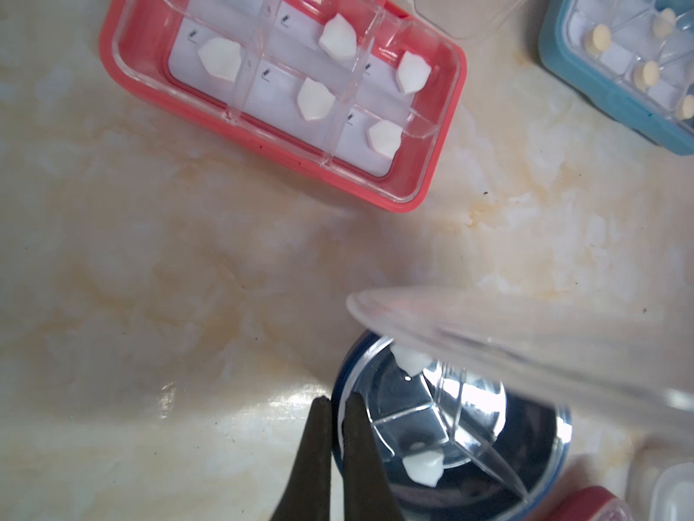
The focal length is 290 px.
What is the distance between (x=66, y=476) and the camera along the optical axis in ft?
0.33

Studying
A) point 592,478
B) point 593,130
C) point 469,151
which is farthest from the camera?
point 592,478

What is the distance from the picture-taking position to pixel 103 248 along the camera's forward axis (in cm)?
9.6

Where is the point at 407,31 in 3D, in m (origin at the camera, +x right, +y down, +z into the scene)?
(0.022, -0.079, 0.107)

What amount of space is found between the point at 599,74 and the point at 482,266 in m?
0.09

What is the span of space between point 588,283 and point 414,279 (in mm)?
102

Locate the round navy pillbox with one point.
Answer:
[408,419]

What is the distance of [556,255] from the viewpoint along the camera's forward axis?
15.3 centimetres

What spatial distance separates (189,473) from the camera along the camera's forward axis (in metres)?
0.11

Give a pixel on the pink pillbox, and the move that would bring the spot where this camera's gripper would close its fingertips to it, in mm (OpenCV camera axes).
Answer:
[273,107], offset (-21, -100, 7)

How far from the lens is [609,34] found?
0.15 metres

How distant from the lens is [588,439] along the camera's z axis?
173 millimetres

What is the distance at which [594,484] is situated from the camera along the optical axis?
0.18 meters

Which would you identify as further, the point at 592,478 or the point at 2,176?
the point at 592,478

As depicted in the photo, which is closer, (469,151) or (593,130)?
(469,151)

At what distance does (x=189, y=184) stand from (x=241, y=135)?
0.093ft

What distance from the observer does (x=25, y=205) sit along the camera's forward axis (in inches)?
3.50

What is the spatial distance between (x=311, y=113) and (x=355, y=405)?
93mm

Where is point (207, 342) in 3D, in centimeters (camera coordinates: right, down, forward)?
(-5.3, 2.9, 10.7)
